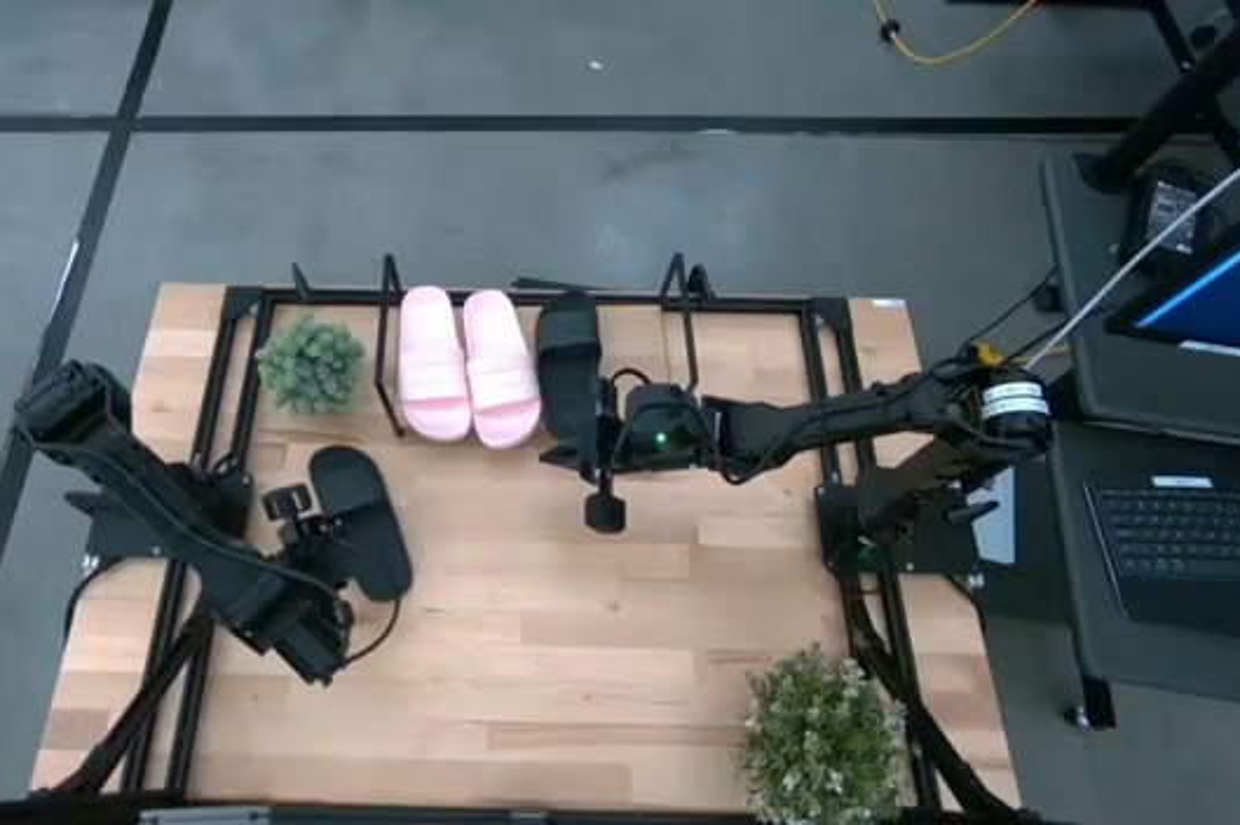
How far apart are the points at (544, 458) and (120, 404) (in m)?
0.48
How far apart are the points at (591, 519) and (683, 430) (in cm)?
15.4
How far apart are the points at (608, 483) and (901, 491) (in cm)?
33.9
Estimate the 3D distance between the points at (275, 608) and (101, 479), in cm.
19.2
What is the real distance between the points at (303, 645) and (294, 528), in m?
0.16
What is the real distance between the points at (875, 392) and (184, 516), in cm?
66.1
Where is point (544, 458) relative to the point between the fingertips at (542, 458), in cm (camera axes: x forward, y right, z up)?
-1.0, 0.3, 0.0
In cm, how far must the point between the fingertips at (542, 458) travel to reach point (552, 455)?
1.6
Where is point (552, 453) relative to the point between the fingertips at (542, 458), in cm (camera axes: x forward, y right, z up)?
-1.5, 1.1, 0.7
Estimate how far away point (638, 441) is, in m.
0.86
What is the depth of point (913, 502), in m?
0.88
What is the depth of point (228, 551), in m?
0.69
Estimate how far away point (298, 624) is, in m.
0.75
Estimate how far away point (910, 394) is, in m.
0.70
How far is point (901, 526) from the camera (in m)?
0.92
